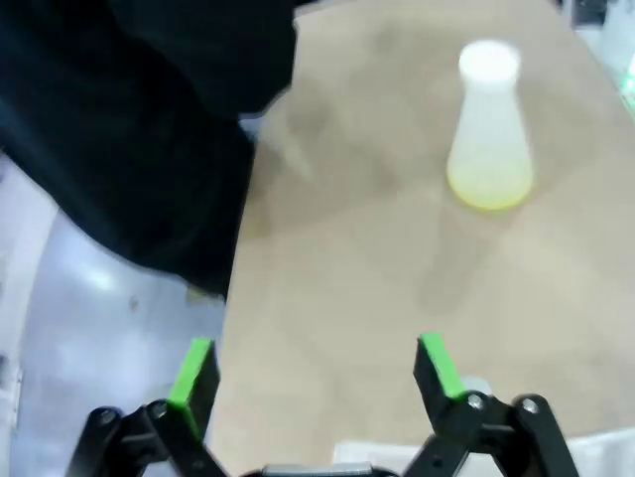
Operator: Find the distance between the spot at pixel (67, 342) and the camera.
Robot: It's roughly 196.5 cm from the lens.
Operator: From the camera, how far is the spot at pixel (391, 464)?
Robot: 23.2 cm or so.
Operator: How far away from the viewer does the spot at pixel (585, 289) sit?
Robot: That's 29.2 cm.
